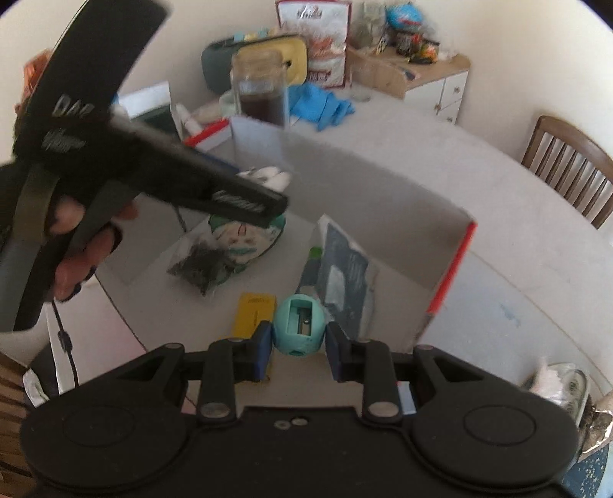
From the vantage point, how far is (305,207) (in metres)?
0.32

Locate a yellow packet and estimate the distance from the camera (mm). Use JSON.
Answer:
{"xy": [254, 312], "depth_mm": 232}

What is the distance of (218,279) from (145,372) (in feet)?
0.69

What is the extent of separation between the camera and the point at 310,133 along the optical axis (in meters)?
0.46

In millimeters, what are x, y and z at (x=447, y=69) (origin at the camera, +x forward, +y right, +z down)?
(703, 489, -648)

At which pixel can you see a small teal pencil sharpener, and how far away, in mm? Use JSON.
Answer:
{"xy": [299, 326], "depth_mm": 135}

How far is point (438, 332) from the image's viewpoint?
25.1 centimetres

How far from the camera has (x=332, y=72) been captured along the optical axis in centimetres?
54.0

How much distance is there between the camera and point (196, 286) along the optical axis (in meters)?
0.29

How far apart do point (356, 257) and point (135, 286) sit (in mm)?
244

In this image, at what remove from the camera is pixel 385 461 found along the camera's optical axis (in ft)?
0.14

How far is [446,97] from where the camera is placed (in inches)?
29.84

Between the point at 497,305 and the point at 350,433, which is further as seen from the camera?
the point at 497,305

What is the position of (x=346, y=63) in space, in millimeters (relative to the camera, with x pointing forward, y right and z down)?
(573, 110, -490)

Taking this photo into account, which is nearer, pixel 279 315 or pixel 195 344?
pixel 279 315

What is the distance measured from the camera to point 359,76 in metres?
0.50

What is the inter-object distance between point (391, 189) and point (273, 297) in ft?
0.44

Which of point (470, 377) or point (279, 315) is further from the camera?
point (279, 315)

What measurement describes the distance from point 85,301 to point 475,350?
1.453 ft

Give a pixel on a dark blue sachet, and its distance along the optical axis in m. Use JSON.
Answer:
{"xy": [345, 276], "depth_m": 0.228}
